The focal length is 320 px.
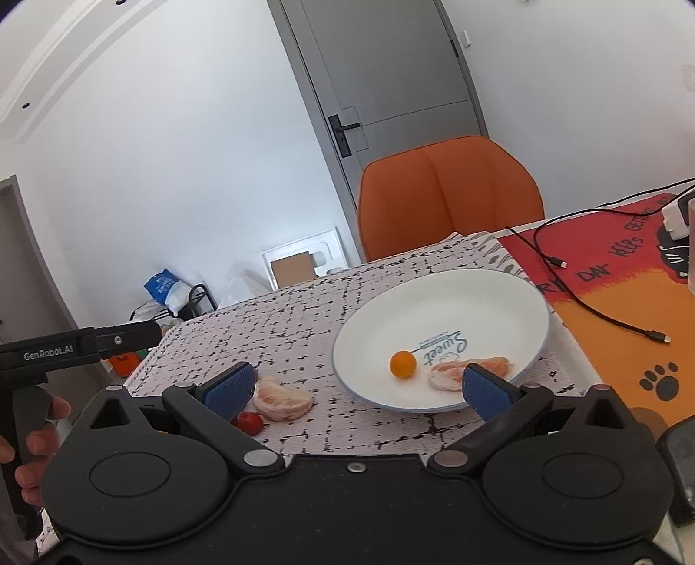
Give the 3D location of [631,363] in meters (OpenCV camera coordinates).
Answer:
(0.241, 0.068, 0.202)

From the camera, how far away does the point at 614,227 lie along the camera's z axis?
16.09 inches

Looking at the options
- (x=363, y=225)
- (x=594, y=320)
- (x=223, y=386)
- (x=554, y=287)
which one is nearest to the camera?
(x=223, y=386)

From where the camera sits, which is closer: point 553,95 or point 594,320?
point 594,320

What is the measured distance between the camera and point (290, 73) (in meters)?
1.444

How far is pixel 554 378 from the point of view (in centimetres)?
22.6

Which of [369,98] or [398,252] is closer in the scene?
[398,252]

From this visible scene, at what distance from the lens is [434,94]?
4.822ft

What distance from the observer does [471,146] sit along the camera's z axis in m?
0.777

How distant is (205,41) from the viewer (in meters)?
1.332

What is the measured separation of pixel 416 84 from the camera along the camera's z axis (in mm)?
1455

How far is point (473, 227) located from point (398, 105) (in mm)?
1065

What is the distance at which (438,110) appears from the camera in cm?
150.9

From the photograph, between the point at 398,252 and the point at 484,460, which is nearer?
the point at 484,460

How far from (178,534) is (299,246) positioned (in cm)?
185.6

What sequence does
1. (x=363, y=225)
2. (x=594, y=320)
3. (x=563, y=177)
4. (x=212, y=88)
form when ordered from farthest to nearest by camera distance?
(x=212, y=88)
(x=563, y=177)
(x=363, y=225)
(x=594, y=320)

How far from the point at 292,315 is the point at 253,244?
1503mm

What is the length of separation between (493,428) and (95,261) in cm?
279.6

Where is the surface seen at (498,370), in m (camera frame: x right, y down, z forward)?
(0.113, 0.067, 0.237)

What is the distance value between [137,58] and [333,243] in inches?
72.64

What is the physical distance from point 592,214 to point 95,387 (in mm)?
3343

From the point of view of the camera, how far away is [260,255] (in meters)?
1.893

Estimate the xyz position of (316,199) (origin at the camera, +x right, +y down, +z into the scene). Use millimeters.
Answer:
(-225, -483, 1749)
